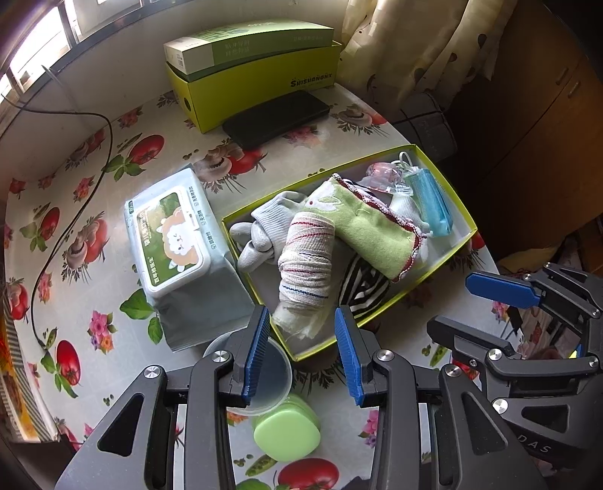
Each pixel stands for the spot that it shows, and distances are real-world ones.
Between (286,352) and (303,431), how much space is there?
7.2 cm

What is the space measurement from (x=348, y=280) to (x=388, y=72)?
0.453m

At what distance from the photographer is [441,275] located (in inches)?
10.02

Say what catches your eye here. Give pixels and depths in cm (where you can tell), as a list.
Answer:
- black phone (277, 119): 30.6 cm
- shallow yellow-green box (433, 264)
- clear plastic cup (279, 373)
- green carton (256, 75): 26.3 cm
- green round container (286, 430): 14.0 cm
- striped cream roll (307, 260): 17.6 cm

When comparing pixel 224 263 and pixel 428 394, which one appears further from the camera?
pixel 224 263

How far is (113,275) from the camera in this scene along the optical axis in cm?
22.1

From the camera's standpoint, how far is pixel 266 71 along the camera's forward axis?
0.265 meters

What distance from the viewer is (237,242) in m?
0.211

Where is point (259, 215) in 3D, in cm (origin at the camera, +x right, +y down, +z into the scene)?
(-3.7, -3.4, 20.6)

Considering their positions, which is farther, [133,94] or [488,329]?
[133,94]

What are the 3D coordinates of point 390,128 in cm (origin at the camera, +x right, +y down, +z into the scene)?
(15.2, -20.8, 32.6)

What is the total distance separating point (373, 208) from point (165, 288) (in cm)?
19.1

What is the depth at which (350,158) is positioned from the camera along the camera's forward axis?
0.300 metres

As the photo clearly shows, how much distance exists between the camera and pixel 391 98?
39.6 centimetres

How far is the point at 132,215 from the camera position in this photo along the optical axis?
0.187m

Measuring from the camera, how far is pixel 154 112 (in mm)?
320

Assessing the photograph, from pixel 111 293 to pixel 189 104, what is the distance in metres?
0.277

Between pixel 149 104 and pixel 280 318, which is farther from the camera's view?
pixel 149 104
